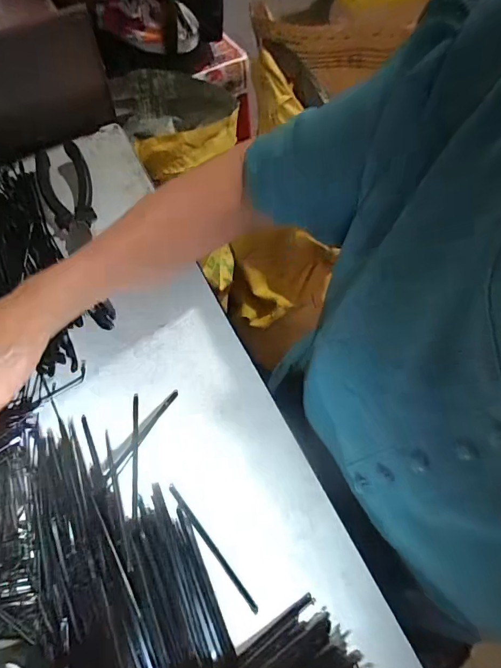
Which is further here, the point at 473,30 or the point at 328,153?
the point at 328,153

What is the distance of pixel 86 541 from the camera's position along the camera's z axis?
0.951 feet

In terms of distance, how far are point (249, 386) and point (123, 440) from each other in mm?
111

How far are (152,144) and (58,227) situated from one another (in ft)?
0.589

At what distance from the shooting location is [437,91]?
0.673 ft

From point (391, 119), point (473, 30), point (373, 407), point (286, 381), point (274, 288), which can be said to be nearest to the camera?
point (473, 30)

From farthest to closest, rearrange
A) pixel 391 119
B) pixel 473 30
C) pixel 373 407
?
pixel 373 407 > pixel 391 119 > pixel 473 30

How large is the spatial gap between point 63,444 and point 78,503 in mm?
48

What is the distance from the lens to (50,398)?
333 millimetres

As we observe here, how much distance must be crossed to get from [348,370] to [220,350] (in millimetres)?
120

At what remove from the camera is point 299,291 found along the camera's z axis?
0.889 meters

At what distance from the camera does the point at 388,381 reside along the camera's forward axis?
9.98 inches

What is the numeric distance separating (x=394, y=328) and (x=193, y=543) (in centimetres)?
20.4

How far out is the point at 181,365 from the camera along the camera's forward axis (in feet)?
1.153

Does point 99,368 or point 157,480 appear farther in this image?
point 99,368

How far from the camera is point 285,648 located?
0.273m

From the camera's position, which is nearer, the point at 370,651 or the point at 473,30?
the point at 473,30

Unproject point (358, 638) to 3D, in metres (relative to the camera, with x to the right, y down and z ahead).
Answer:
(0.069, 0.198, 0.282)

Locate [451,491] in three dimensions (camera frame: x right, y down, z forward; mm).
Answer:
(106, 84, 234)

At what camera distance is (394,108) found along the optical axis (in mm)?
224

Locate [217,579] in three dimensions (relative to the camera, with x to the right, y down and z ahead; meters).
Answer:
(-0.025, 0.173, 0.295)

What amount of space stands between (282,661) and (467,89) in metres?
0.338

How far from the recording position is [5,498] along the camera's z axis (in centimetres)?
30.3
